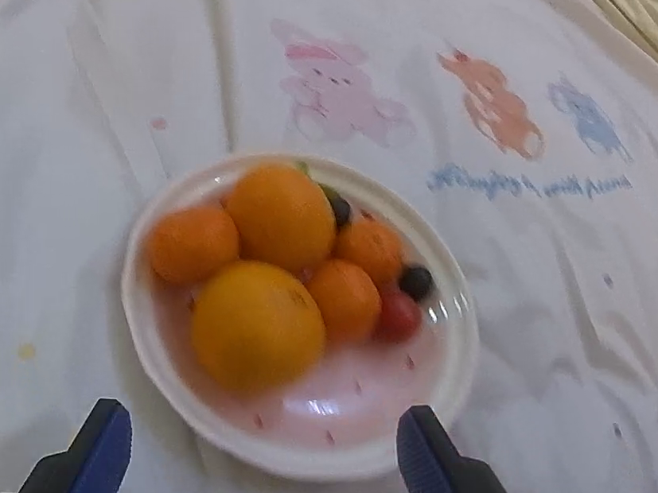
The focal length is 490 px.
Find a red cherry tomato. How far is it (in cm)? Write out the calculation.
Location: (402, 316)
Endpoints: (395, 342), (404, 292)
Span in the image = √((404 - 395)² + (342 - 292)²) = 51 px
Actual span ≈ 2.8 cm
Distance from the camera = focal length × actual span / span in the image = 490 × 2.8 / 51 = 26.9 cm
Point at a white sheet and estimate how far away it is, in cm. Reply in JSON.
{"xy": [110, 17], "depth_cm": 34.0}
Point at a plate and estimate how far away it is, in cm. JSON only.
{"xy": [328, 427], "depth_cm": 24.0}
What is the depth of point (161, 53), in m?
0.336
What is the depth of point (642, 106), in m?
0.512
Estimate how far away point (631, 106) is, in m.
0.497
